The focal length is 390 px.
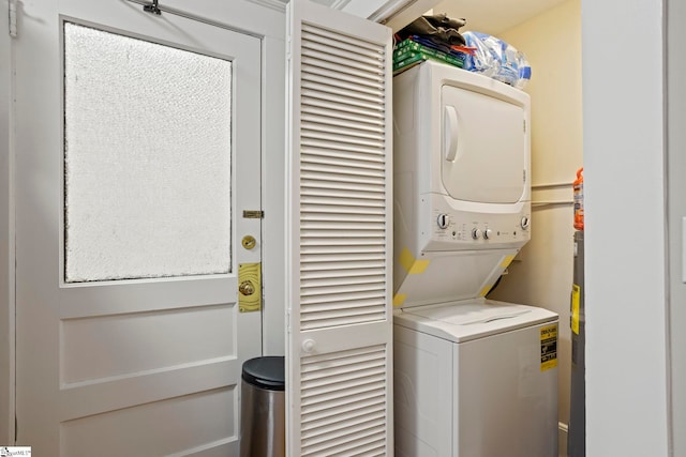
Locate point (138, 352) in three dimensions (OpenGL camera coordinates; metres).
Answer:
(-0.87, -0.53, -1.65)

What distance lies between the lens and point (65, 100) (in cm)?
151

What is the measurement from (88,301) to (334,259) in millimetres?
988

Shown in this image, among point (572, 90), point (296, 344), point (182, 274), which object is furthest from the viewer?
point (572, 90)

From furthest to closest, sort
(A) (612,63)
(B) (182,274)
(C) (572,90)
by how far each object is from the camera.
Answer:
1. (C) (572,90)
2. (B) (182,274)
3. (A) (612,63)

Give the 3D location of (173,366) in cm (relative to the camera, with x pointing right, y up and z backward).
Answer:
(-75, -61, -173)

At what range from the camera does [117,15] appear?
158 cm

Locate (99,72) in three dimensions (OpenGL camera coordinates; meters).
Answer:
(-0.98, 0.63, -1.57)

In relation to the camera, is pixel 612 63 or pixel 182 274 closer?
pixel 612 63

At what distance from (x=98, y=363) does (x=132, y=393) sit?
189 mm

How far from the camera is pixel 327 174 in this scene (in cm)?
150

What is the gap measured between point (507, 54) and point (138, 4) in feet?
5.72

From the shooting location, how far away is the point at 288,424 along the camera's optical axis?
55.4 inches

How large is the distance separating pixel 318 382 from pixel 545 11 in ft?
8.02

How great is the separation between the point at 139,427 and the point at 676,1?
2171 millimetres

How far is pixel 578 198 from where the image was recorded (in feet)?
5.87

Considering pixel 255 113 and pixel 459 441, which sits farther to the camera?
pixel 255 113

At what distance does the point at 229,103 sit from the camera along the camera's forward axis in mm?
1865

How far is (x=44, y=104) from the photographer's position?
1.46m

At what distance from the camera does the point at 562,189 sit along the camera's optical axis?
227 cm

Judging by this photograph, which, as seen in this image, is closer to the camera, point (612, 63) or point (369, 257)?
point (612, 63)

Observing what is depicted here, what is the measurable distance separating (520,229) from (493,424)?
37.9 inches

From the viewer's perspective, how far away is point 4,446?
1.37 m
